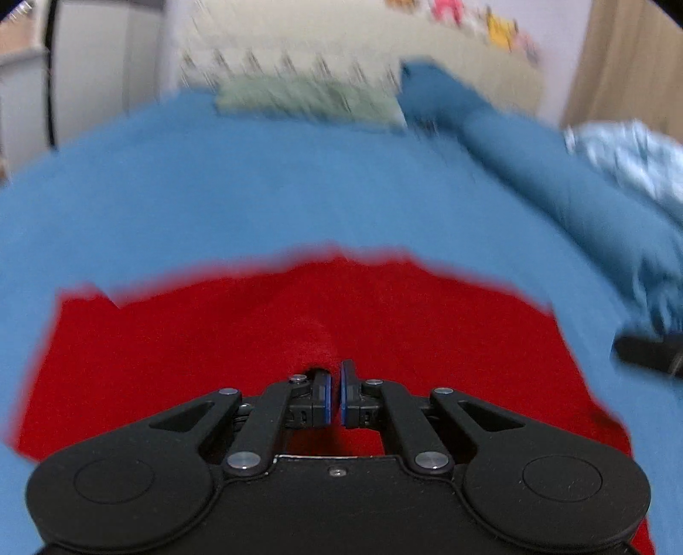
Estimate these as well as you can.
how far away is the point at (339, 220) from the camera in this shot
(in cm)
40.3 centimetres
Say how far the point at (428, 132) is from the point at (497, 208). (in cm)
63.2 centimetres
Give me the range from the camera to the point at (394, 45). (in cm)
105.3 centimetres
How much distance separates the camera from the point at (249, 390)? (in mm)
190 millimetres
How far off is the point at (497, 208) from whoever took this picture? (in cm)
59.1 centimetres
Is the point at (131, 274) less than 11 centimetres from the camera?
No
